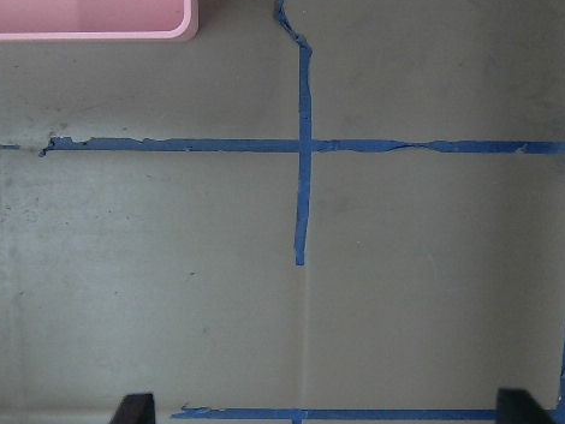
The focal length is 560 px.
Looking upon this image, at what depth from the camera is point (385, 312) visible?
0.487 meters

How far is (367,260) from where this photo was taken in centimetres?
47.8

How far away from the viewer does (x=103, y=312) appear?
0.480 meters

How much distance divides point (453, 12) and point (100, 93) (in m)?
0.288

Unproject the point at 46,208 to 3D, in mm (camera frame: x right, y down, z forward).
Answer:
(-195, -3, 461)

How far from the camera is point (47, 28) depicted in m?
0.431

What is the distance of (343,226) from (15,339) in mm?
298

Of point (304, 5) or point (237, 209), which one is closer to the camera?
point (304, 5)

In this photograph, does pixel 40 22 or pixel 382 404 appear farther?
pixel 382 404

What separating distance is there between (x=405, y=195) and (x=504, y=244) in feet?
0.317

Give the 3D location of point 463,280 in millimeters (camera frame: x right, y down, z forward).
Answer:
(156, 59, 484)

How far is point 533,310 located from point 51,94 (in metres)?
0.445

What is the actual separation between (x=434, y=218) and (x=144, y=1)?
0.292 metres

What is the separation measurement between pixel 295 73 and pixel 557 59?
0.697 ft

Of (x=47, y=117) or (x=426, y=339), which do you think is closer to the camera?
(x=47, y=117)

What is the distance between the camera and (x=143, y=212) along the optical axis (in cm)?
46.4

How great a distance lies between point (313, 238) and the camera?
0.473 meters

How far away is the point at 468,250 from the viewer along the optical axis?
0.479m

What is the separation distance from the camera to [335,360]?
1.622 feet

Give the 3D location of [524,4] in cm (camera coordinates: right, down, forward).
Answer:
(19.2, -16.5, 44.1)

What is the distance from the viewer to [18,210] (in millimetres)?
461
